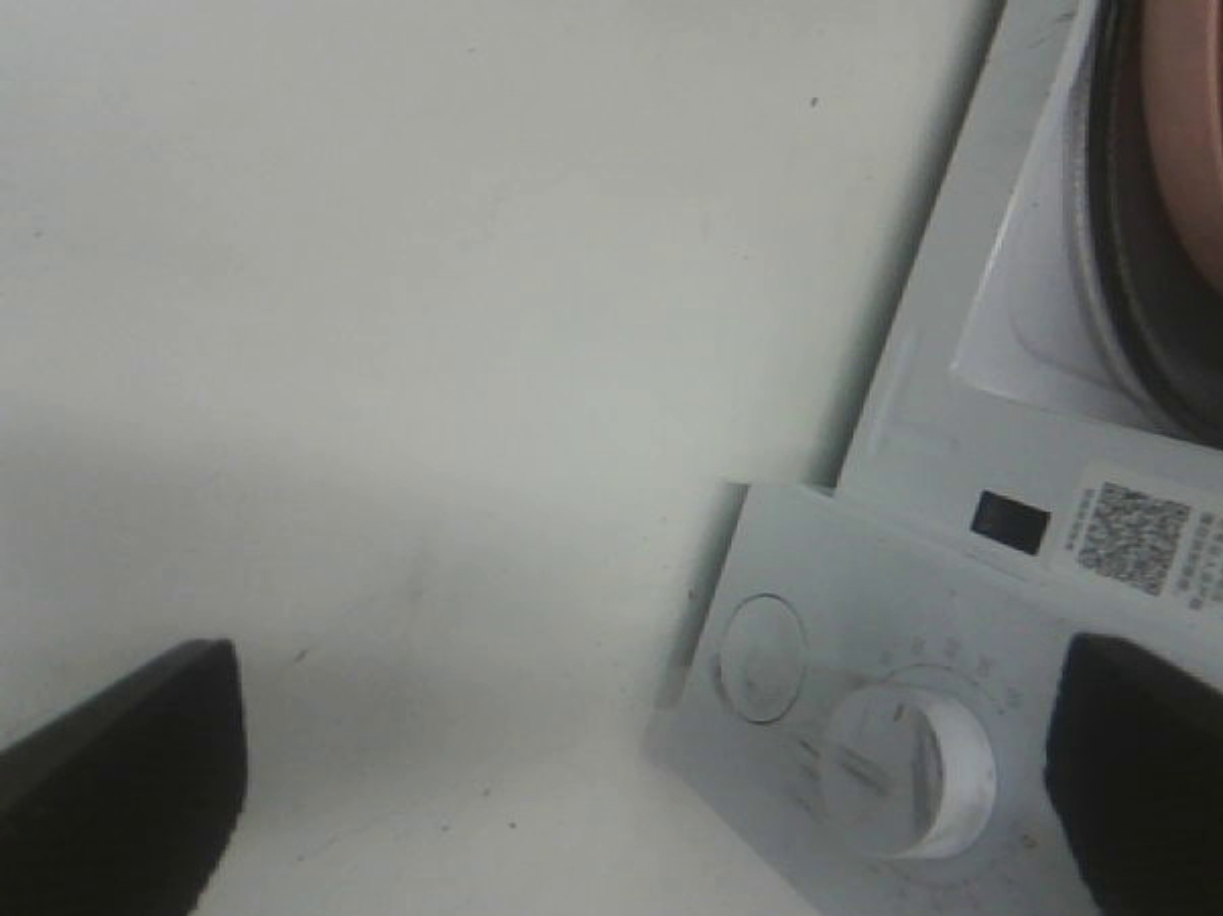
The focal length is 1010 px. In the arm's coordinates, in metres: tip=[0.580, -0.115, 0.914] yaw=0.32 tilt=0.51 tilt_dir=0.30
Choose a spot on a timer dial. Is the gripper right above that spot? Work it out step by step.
Timer dial: at (911, 760)
Where the gripper would land: (320, 364)
Offset right in the image ≈ 0.091 m
Offset up in the image ≈ -0.070 m
Image right, in the arm's axes = (cos(yaw), sin(yaw)) = (cos(0.32), sin(0.32)) = (0.949, 0.315)
Image up, in the arm's axes = (-sin(yaw), cos(yaw)) = (-0.315, 0.949)
Move = offset right × image right + offset up × image up = 0.091 × (0.949, 0.315) + (-0.070) × (-0.315, 0.949) = (0.108, -0.038) m
New position = tip + move = (0.580, -0.115) + (0.108, -0.038) = (0.688, -0.153) m
Distance to move = √(0.108² + (-0.038)²) = 0.114 m
Lined up (within 0.02 m)? 0.114 ≥ 0.02, so no
